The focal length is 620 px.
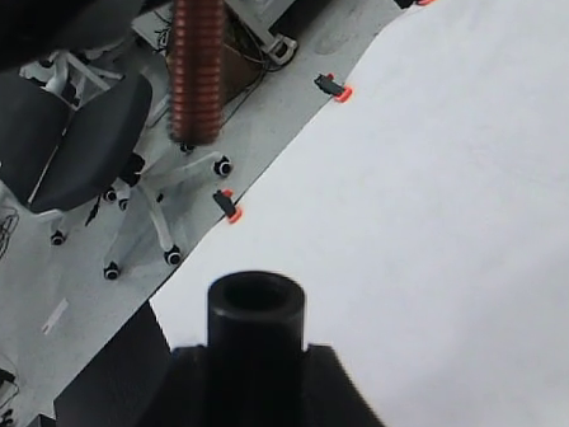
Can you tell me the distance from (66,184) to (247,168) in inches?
22.75

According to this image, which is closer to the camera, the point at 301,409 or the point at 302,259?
the point at 301,409

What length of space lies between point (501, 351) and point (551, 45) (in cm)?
24.4

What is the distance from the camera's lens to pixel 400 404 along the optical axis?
399 mm

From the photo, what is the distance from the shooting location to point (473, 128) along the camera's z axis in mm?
488

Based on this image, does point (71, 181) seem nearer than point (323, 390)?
No

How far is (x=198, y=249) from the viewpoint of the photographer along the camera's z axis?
0.652m

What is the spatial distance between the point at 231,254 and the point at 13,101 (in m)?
1.760

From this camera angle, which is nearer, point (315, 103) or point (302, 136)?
point (302, 136)

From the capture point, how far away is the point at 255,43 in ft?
7.243

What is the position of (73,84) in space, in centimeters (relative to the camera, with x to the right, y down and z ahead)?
(-88.6, -54.0, 257.1)

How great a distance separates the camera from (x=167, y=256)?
2040 millimetres

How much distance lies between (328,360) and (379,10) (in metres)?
2.058

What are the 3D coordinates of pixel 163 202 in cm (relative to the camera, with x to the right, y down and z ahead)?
(-46.4, -4.1, 236.7)

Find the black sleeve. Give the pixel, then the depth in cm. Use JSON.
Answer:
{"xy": [255, 329], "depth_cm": 10.1}

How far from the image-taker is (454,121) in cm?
50.6

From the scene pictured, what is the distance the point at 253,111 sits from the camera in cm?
224.5

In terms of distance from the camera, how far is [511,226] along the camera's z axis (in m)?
0.418
